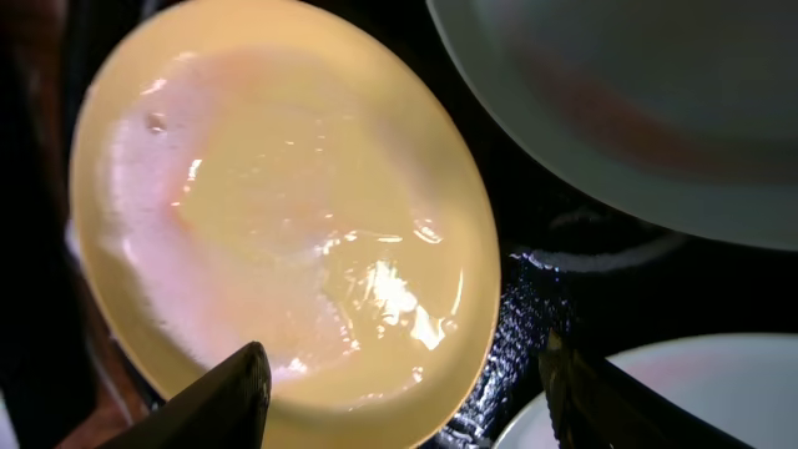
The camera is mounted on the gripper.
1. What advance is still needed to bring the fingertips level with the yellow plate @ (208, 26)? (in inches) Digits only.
3.1
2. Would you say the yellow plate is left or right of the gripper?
left
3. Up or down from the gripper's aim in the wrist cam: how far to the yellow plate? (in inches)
up by 3.0
